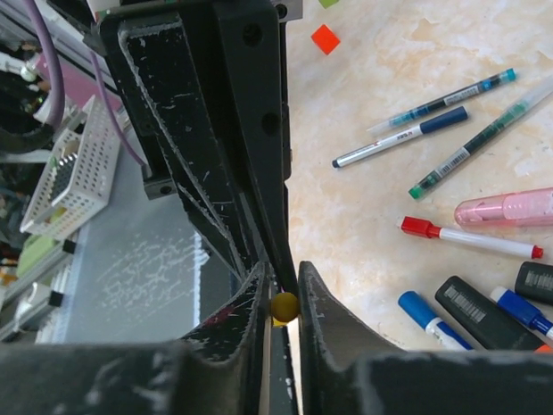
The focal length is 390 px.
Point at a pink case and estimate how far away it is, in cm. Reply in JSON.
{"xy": [551, 205], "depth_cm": 25.7}
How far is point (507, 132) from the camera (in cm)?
31.4
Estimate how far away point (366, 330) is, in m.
0.083
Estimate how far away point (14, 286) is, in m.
0.887
